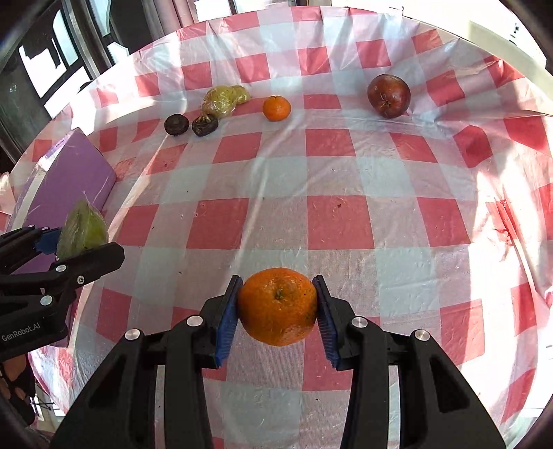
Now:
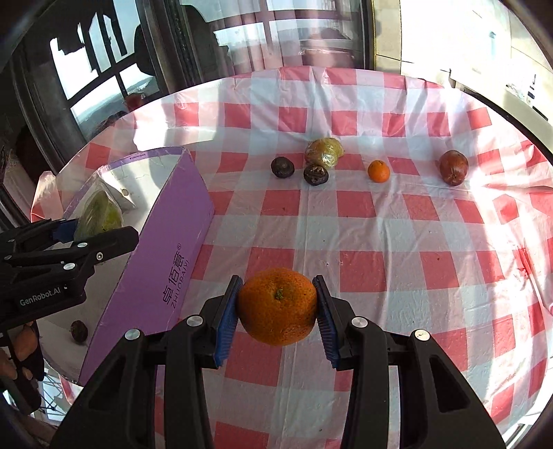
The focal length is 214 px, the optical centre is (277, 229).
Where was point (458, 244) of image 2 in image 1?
[383, 186]
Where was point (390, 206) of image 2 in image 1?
[281, 143]
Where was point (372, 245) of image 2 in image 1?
[238, 191]
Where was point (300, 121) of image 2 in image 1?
[205, 76]
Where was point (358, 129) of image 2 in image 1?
[270, 71]
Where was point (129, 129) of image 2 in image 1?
[66, 119]
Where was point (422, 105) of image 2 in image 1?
[348, 35]
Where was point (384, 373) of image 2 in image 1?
on the gripper
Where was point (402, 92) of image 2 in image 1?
[318, 23]
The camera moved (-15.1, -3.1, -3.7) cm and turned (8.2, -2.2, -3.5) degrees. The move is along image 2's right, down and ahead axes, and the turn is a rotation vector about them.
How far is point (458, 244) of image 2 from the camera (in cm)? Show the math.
In image 1: (383, 186)
Lens distortion: too large to triangulate
Depth ≈ 22.9 cm
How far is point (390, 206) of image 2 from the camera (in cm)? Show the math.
In image 1: (281, 143)
Lens distortion: too large to triangulate
Depth ≈ 29.0 cm
